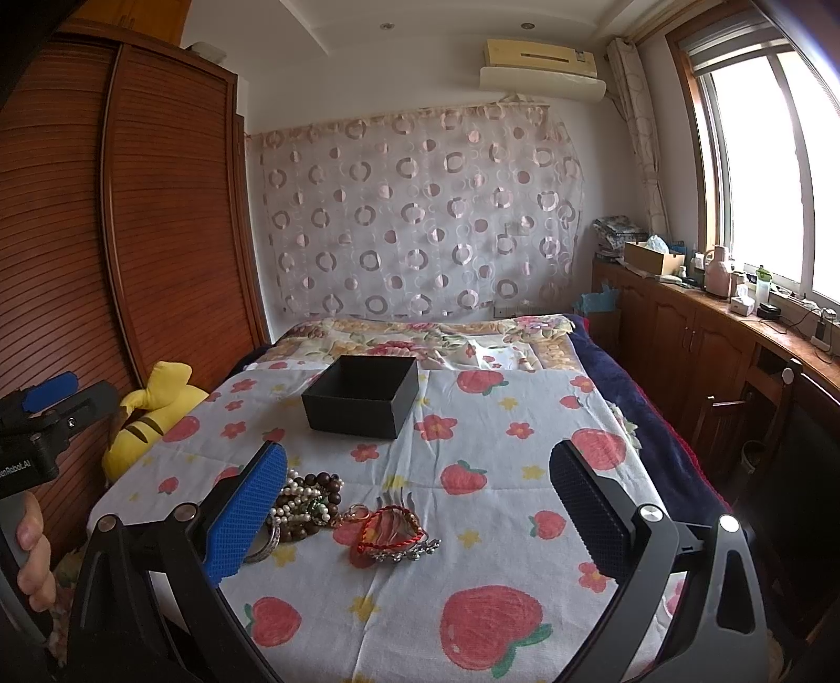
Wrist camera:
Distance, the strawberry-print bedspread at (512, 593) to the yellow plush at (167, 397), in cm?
About 84.0 centimeters.
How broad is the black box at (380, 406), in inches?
Looks like 6.0 inches.
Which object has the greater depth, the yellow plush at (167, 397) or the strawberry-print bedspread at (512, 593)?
Farther: the yellow plush
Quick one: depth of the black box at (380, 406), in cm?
I'd estimate 37.2 centimeters.
